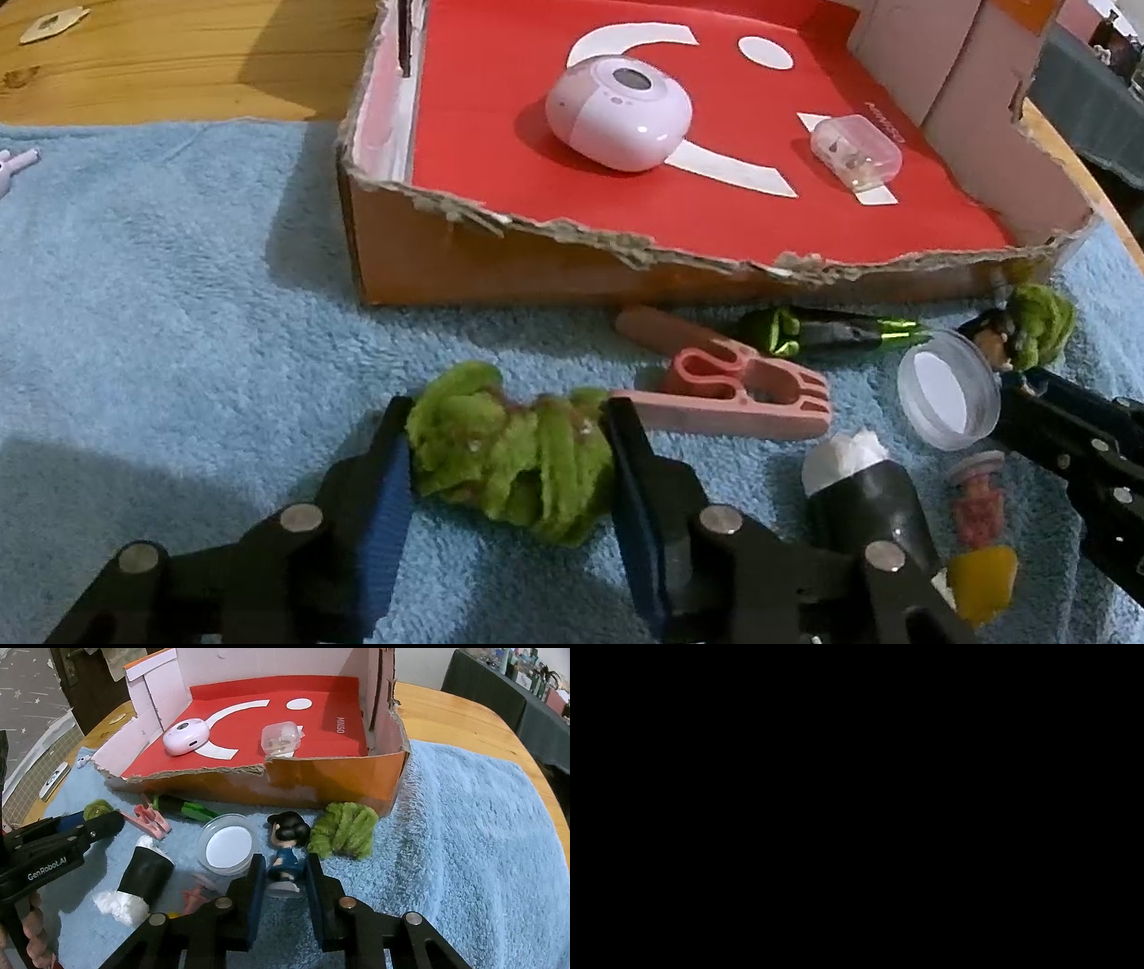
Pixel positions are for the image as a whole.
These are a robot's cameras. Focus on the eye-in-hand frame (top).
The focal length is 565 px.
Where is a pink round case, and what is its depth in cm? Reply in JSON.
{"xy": [620, 115], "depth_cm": 16.8}
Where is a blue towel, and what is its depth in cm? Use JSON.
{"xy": [123, 349], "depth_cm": 12.6}
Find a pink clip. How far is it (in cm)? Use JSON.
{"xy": [729, 385], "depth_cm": 12.8}
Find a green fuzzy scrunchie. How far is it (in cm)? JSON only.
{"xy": [513, 450], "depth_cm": 9.5}
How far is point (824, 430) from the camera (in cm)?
12.7
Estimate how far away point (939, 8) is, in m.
0.217
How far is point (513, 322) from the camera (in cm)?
14.6
